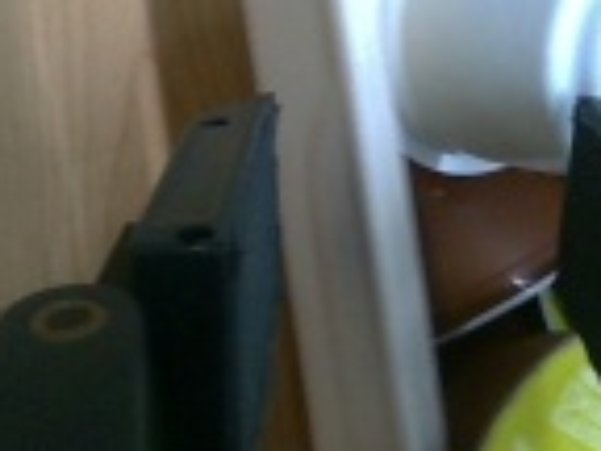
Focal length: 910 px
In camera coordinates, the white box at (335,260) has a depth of 11.2 cm.
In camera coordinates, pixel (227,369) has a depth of 7.3 cm.
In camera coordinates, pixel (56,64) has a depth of 13.9 cm.
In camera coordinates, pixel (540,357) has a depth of 11.1 cm.
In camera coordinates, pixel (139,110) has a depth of 14.9 cm.
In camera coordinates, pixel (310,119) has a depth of 10.8 cm.
